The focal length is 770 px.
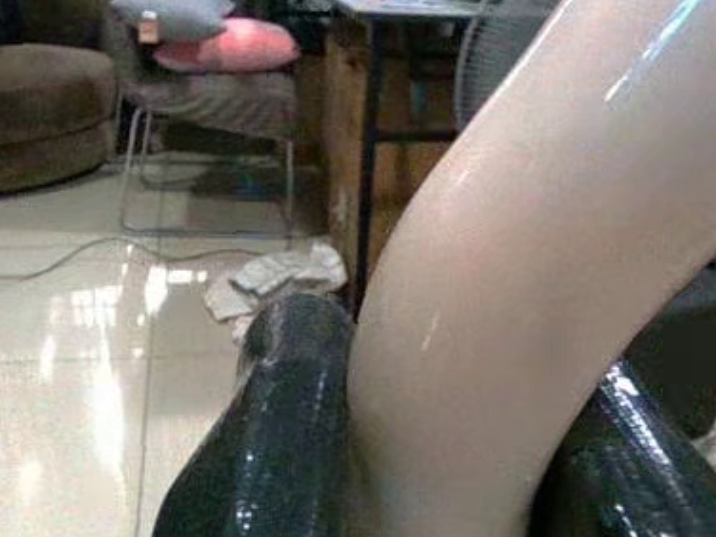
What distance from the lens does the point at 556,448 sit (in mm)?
67

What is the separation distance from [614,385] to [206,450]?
0.038m

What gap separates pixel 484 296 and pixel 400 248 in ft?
0.035

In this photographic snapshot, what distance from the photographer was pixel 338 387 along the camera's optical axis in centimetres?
7.2

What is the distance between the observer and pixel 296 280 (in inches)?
62.58

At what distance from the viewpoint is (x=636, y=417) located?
0.221ft

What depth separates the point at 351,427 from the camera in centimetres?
7.1

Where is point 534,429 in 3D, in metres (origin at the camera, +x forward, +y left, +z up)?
(0.064, -0.015, -0.013)

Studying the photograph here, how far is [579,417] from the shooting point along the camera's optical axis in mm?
67

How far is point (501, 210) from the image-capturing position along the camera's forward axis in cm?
6.1

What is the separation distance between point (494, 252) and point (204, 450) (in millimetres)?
31

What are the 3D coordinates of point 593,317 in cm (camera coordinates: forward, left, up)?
(6.1, -1.9, -0.4)

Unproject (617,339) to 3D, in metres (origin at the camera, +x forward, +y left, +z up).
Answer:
(0.064, -0.021, -0.006)

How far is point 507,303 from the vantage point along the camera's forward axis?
60 mm

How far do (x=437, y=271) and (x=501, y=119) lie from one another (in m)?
0.014

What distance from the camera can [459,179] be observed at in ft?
0.212
